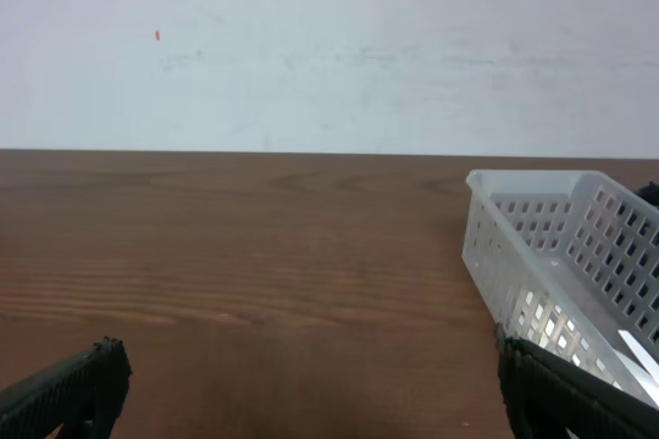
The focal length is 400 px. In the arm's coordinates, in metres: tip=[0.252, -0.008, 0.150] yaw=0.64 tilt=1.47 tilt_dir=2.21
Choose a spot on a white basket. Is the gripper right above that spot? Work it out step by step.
White basket: at (581, 264)
Spot straight below the gripper: below the image
Gap right in the image ≈ 0.261 m
Gap up in the image ≈ 0.232 m
Image right, in the arm's axes = (cos(yaw), sin(yaw)) = (cos(0.64), sin(0.64)) = (0.802, 0.597)
Image up, in the arm's axes = (-sin(yaw), cos(yaw)) = (-0.597, 0.802)
Move = gap right × image right + gap up × image up = 0.261 × (0.802, 0.597) + 0.232 × (-0.597, 0.802) = (0.071, 0.342) m
Target = tip + move = (0.252, -0.008) + (0.071, 0.342) = (0.323, 0.334) m
Distance to move = √(0.071² + 0.342²) = 0.349 m
Lined up (within 0.02 m)? 0.349 ≥ 0.02, so no
